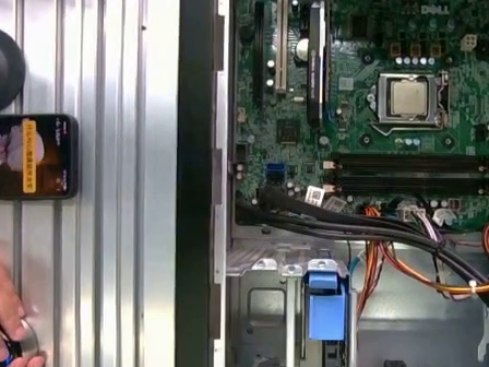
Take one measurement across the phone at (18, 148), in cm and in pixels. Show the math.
True span ~ 7.8 cm
Endpoints: (18, 115), (18, 199)
Apparent span = 199 - 115 = 84 px
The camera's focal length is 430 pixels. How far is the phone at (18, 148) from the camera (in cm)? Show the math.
Distance = focal length * true span / apparent span = 430 * 7.8 / 84 = 39.9 cm
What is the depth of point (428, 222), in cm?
35.5
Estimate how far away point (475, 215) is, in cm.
39.4
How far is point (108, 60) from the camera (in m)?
0.41
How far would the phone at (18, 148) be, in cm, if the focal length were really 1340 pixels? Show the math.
Distance = focal length * true span / apparent span = 1340 * 7.8 / 84 = 124.4 cm
